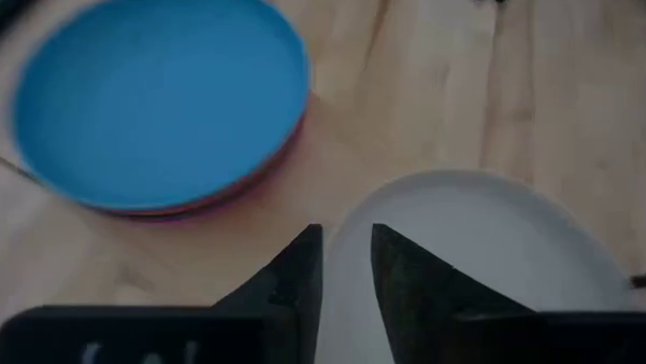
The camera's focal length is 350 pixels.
Does pixel (239, 7) or pixel (405, 106) sit farther from the camera?
pixel (405, 106)
Could you figure out which of pixel (203, 149) and pixel (470, 69) is farther away?
pixel (470, 69)
Let me know the depth of pixel (92, 47). (Unit: cm) Leave out the unit.
26.9
What's the camera depth reading for pixel (350, 41)? (Unit: cm) Leave out the unit.
40.6
how far away is pixel (405, 106) from pixel (350, 41)
(Unit: cm) Leave out the unit.
10.4
What is the direct line distance between pixel (470, 69) and pixel (92, 47)? (Unit: cm) Leave out the unit.
38.0
